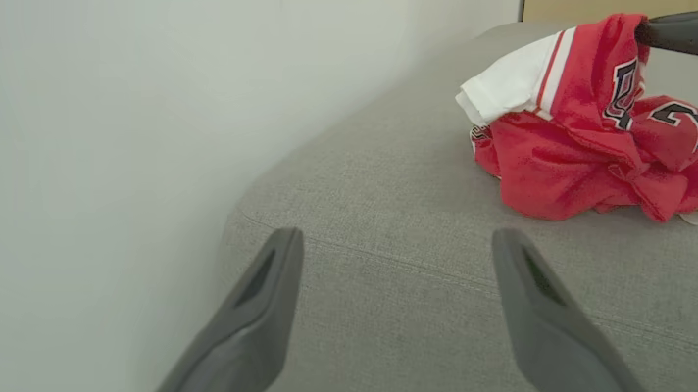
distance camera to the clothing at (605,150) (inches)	12.8
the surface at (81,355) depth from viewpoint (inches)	20.7
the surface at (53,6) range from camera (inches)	16.5
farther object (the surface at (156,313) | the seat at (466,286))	surface at (156,313)
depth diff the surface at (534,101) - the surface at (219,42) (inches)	-8.8
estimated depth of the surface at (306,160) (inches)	20.1
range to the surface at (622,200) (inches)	13.7
